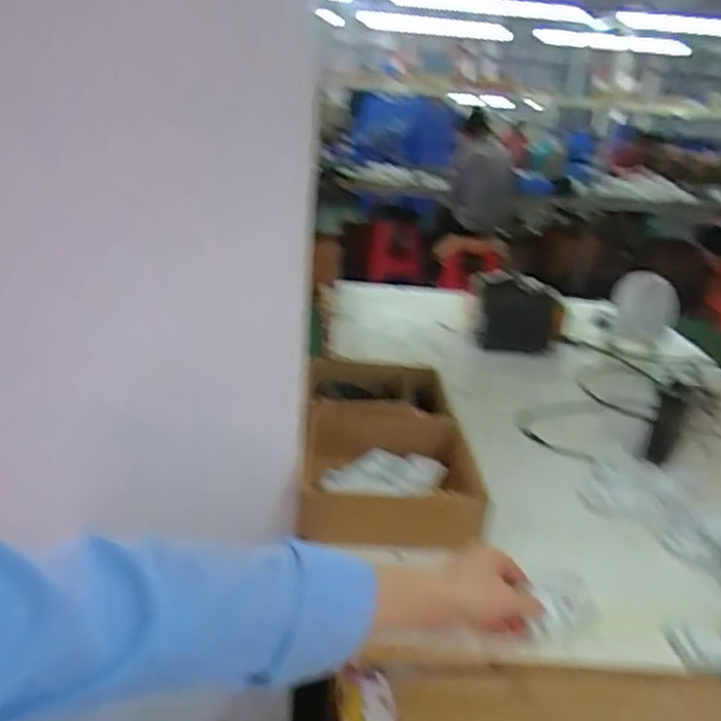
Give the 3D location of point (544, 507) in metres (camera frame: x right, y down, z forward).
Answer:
(0.226, 0.181, 0.798)

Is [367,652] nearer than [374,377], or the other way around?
[367,652]

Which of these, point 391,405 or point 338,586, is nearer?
point 338,586

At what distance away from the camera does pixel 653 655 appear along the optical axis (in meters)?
0.60

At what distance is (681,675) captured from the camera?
580mm

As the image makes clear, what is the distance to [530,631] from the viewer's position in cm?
59.4

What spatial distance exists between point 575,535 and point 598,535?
26mm

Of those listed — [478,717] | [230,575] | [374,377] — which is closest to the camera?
[230,575]

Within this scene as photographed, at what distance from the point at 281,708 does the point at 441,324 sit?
2.556 feet

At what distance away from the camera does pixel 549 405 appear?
1.07 metres

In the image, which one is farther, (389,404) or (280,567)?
(389,404)

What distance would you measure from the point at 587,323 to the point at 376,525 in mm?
959

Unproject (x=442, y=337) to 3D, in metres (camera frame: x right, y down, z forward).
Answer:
(0.166, -0.047, 1.321)

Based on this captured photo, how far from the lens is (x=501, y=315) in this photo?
1.27 meters

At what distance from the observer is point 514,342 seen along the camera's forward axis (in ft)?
4.23

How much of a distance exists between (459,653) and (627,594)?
19.9 cm

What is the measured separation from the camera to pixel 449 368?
1.18 m

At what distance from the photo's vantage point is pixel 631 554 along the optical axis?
723mm

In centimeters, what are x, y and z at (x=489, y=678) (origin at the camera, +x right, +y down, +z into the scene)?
(11.4, 28.0, 57.3)

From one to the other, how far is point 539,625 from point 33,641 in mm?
442

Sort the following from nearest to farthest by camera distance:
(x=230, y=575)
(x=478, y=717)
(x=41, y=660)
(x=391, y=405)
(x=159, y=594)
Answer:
(x=41, y=660), (x=159, y=594), (x=230, y=575), (x=478, y=717), (x=391, y=405)

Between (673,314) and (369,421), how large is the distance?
929 millimetres

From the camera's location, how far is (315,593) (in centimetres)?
45.1
